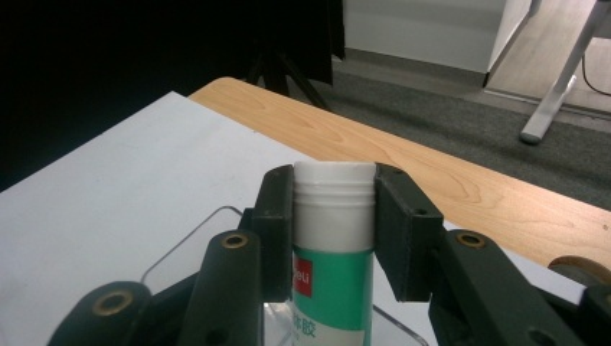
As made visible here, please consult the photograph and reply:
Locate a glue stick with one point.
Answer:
[332, 245]

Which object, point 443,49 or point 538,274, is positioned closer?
point 538,274

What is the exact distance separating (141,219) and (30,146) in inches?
25.11

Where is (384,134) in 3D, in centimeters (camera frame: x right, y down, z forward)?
(9.8, -4.7, 39.0)

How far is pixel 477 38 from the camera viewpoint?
4.404 feet

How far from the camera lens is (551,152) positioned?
45.34 inches

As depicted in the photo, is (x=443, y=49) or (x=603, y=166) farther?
(x=443, y=49)

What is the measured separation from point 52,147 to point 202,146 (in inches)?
24.47

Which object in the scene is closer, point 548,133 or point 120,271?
point 120,271

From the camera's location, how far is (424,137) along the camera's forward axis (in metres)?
1.300

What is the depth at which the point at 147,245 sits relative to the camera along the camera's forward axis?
297mm

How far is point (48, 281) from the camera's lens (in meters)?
0.284

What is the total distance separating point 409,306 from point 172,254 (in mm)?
209

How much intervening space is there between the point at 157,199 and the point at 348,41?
1.672 meters

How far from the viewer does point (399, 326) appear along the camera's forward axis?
22.1 cm

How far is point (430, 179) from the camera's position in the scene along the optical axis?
329 mm

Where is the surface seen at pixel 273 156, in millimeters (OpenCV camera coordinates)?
(-37, -19, 362)

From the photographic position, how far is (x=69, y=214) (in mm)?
341
